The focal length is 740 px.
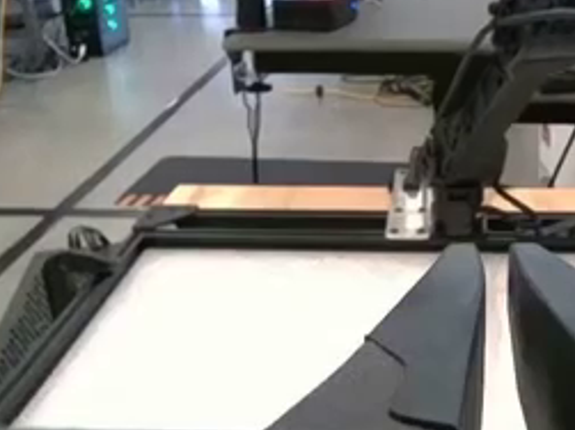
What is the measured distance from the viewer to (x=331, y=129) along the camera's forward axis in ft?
10.605

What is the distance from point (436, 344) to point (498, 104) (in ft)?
1.953

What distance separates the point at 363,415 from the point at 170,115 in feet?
11.632

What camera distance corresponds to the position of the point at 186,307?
773 mm

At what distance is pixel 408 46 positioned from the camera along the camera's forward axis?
1110 mm

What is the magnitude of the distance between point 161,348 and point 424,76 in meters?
0.620

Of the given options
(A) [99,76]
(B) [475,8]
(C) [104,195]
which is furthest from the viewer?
(A) [99,76]

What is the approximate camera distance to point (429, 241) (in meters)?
0.807

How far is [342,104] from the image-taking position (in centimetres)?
352.2

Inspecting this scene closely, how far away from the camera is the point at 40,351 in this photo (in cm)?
71.8

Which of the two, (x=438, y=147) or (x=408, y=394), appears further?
(x=438, y=147)

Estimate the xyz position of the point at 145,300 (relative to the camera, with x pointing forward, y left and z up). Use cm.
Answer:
(79.1, 13.7, -8.5)

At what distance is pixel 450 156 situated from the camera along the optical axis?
0.749m

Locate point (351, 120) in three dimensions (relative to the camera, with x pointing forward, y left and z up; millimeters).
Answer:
(3326, -294, 428)

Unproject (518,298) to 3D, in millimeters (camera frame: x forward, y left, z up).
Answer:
(95, -30, -11)

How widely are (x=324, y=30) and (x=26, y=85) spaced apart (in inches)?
128.06

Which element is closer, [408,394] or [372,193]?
[408,394]

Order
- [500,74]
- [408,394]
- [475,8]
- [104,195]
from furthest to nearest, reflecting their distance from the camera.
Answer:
[104,195], [475,8], [500,74], [408,394]

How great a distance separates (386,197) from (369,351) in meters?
0.866

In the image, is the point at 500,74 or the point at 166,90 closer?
the point at 500,74

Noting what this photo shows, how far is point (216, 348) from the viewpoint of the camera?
2.319 feet

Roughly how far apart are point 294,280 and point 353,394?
0.730m

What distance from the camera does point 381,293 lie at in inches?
29.64
